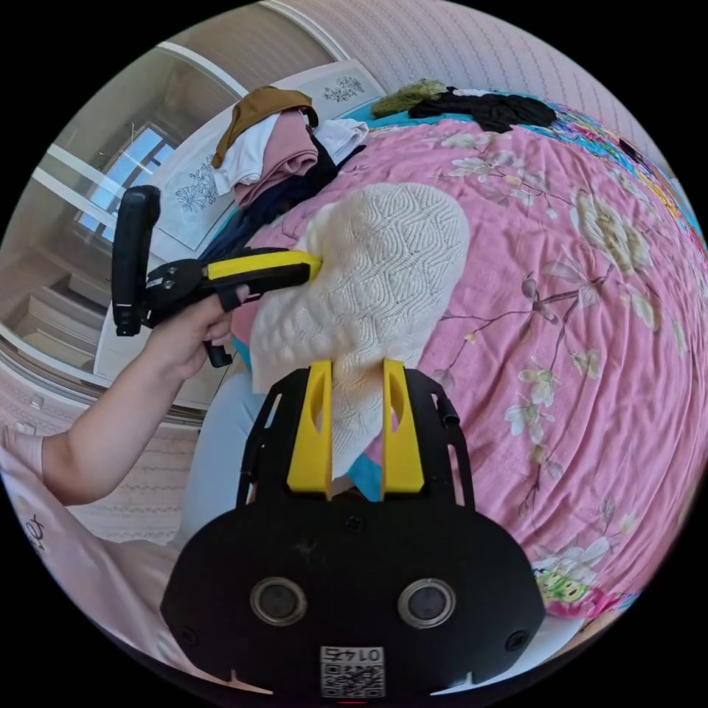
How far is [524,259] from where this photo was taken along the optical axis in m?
0.15

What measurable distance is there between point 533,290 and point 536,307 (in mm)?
17

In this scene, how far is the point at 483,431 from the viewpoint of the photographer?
132 millimetres

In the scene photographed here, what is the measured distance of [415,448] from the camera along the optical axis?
0.07 metres

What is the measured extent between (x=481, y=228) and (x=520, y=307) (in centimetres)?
10.9

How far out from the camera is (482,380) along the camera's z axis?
0.482ft

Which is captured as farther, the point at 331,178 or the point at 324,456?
the point at 331,178

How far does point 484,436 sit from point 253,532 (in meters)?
0.15

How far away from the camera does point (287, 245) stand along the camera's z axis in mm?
321

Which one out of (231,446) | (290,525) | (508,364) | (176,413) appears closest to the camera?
(290,525)

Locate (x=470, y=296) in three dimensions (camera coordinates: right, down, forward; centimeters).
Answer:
(10.6, -6.0, 16.7)

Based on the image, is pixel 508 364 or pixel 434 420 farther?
pixel 508 364

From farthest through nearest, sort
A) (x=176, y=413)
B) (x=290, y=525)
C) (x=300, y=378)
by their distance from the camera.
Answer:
1. (x=176, y=413)
2. (x=300, y=378)
3. (x=290, y=525)

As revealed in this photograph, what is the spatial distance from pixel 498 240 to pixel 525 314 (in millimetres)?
94

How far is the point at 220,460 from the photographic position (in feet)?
0.75

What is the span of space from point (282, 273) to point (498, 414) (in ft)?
0.65

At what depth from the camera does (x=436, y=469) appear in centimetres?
6.2

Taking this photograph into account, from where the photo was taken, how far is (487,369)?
0.484 ft

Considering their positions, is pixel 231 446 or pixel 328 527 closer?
pixel 328 527

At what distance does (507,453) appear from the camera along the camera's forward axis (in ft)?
0.39

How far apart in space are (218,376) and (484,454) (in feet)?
4.61

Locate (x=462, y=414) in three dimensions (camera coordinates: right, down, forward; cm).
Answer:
(8.4, 4.1, 14.6)

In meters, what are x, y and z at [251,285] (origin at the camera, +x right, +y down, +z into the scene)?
(-0.080, -0.059, 0.141)
